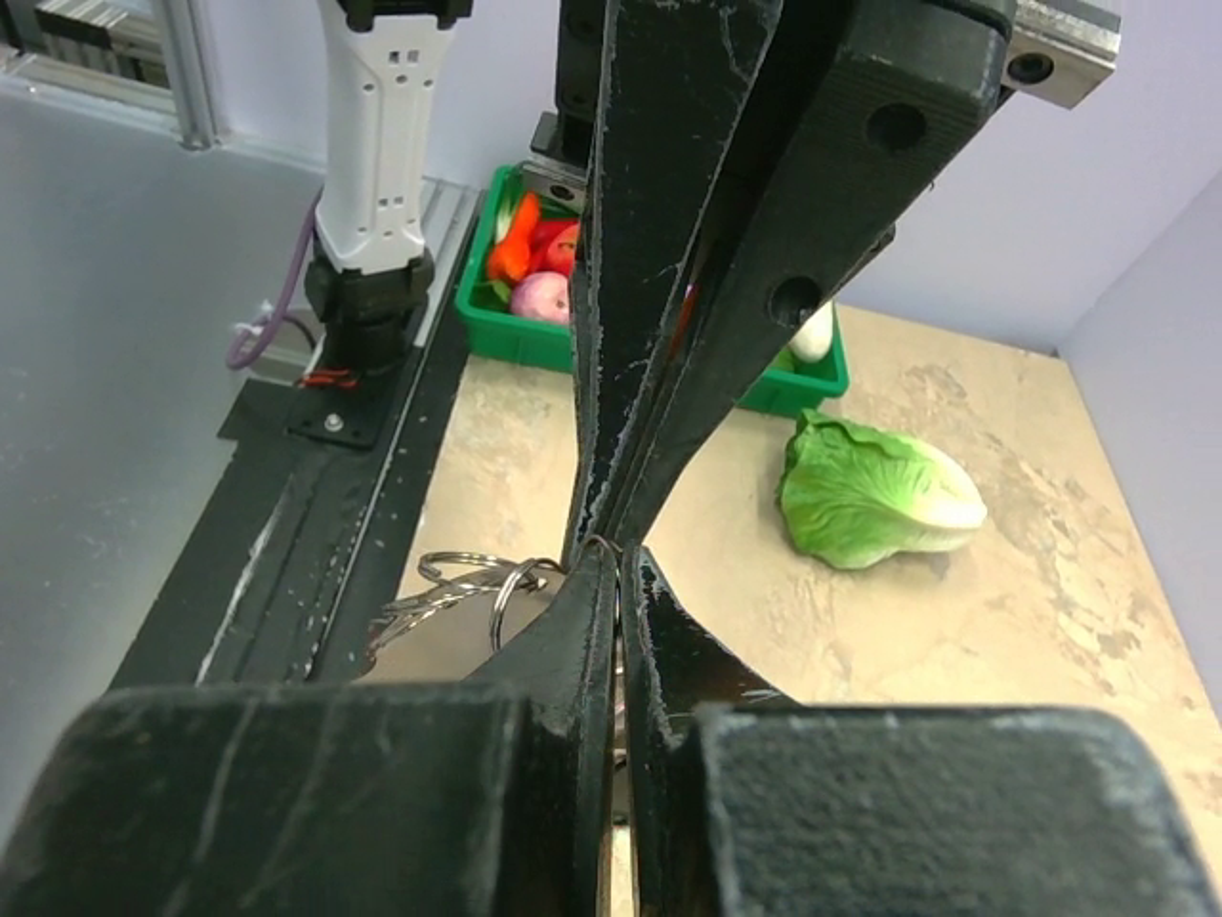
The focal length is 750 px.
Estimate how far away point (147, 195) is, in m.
0.727
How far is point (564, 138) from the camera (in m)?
0.169
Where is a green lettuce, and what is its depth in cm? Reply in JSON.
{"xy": [867, 495], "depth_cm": 61.4}
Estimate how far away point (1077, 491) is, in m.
0.788
